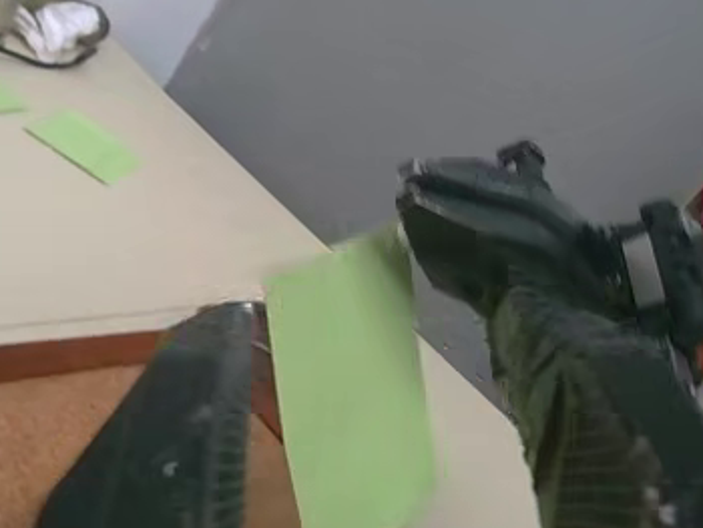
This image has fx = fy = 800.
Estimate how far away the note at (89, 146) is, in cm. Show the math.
Real span ≈ 7.2 cm
Edges: (47, 118), (129, 173)
Span in the image = √((129 - 47)² + (173 - 118)²) = 99 px
Distance from the camera = focal length × real span / span in the image = 800 × 7.2 / 99 = 58.2 cm
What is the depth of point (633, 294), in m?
0.215
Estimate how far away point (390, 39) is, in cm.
89.1
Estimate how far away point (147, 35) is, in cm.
91.0
